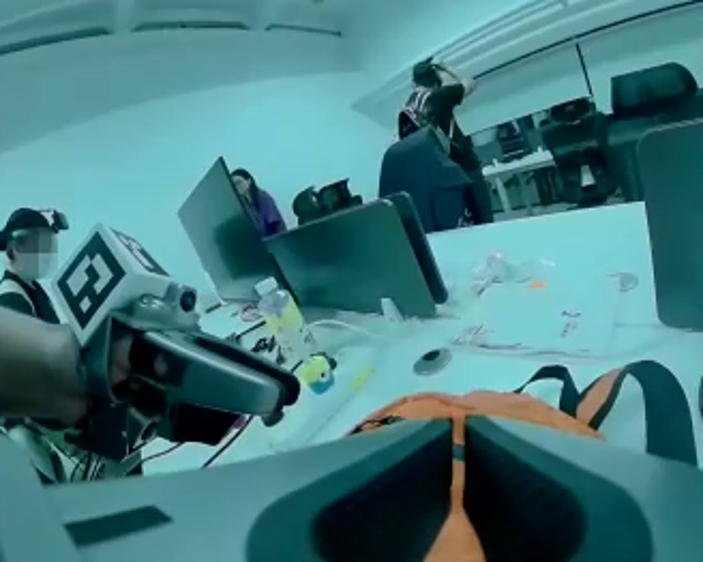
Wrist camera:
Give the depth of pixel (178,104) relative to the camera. I'd estimate 270.4 centimetres.
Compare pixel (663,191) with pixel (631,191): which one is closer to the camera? Pixel (663,191) is nearer.
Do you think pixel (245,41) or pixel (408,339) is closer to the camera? It's pixel (408,339).
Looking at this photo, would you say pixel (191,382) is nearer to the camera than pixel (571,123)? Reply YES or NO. YES.
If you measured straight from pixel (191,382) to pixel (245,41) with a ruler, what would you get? approx 389.7 centimetres
